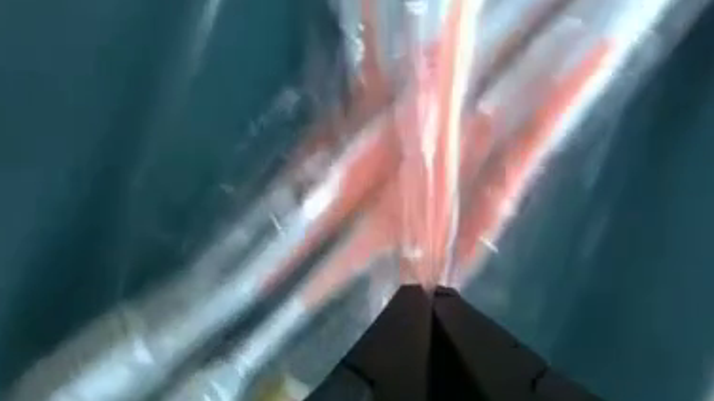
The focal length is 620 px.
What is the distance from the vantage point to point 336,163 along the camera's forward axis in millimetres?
138

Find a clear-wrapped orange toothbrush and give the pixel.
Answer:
(430, 148)

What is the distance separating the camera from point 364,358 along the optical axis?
7.6 centimetres

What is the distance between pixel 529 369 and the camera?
72 mm

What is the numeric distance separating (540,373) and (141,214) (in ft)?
0.36

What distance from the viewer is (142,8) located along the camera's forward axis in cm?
13.3

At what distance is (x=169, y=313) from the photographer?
145 mm

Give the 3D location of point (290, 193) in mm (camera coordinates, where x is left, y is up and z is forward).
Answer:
(15, 1, 142)

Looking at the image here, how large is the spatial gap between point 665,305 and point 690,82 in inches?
2.20

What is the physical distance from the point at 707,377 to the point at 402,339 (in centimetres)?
7.4

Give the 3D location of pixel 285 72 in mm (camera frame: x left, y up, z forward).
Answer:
(17, 31, 147)

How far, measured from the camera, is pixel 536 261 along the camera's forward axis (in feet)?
0.53

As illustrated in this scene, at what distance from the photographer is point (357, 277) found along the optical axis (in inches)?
5.59

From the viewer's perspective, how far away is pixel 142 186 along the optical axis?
0.490 ft

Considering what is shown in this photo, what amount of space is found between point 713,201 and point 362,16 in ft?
0.28
